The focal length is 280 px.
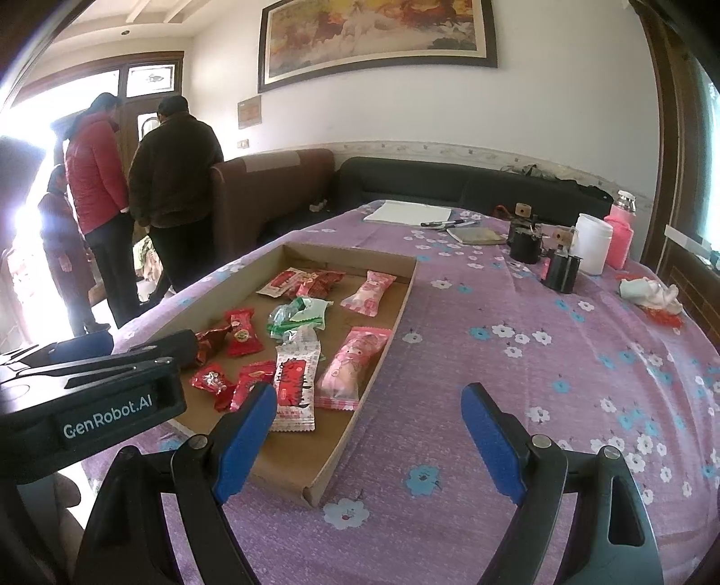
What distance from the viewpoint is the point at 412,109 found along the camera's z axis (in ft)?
4.679

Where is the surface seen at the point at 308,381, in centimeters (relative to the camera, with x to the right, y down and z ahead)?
(-4.2, 5.2, 19.4)

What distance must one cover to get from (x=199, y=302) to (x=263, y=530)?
0.231m

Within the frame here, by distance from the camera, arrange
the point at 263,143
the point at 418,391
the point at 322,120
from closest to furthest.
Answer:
the point at 418,391, the point at 322,120, the point at 263,143

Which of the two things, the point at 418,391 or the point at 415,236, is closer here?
the point at 418,391

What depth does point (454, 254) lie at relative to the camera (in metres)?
0.451

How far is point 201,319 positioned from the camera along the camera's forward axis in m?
0.261

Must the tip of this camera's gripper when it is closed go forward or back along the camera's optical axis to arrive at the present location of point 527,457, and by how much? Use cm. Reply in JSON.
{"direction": "back", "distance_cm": 6.7}

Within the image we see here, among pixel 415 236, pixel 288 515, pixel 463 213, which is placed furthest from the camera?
pixel 463 213

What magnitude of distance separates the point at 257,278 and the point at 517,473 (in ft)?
1.148

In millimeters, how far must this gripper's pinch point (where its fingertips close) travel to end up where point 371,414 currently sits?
75

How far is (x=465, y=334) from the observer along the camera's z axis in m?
0.272

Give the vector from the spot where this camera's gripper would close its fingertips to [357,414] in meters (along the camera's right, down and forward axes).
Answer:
(-0.007, 0.024, 0.023)

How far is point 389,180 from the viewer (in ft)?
5.044

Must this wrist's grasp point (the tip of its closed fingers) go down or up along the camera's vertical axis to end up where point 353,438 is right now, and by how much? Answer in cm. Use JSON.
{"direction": "down", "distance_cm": 5.1}

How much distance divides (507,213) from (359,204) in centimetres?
88.7

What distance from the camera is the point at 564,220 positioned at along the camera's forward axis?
117.9cm

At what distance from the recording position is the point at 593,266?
1.302 feet

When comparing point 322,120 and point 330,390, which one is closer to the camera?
point 330,390

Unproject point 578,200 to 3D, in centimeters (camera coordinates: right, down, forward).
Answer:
(116.7, -60.3, 111.5)

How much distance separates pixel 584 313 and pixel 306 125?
2.185m

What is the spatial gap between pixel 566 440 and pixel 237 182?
1.454 metres

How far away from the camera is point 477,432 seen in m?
0.089

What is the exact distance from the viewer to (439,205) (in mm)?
1448

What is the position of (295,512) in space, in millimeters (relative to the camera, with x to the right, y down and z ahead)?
(-42, 118, 126)

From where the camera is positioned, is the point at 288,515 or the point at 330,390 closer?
the point at 288,515

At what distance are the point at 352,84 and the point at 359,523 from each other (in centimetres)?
216.8
